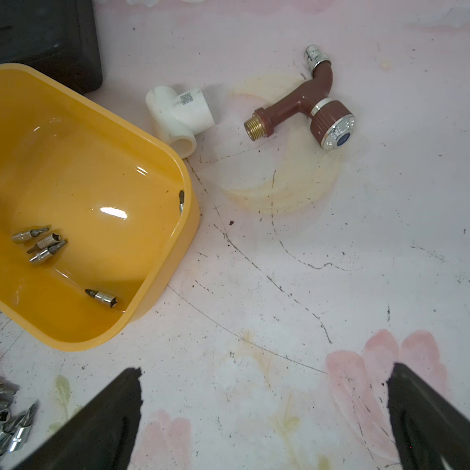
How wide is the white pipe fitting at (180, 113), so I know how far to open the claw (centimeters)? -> Approximately 5.5 centimeters
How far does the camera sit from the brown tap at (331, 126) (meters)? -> Approximately 0.239 meters
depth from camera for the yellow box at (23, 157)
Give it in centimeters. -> Approximately 28.8 centimeters
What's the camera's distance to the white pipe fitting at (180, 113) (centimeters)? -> Approximately 25.2 centimeters
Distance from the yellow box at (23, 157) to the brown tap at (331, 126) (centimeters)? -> Approximately 32.9 centimeters
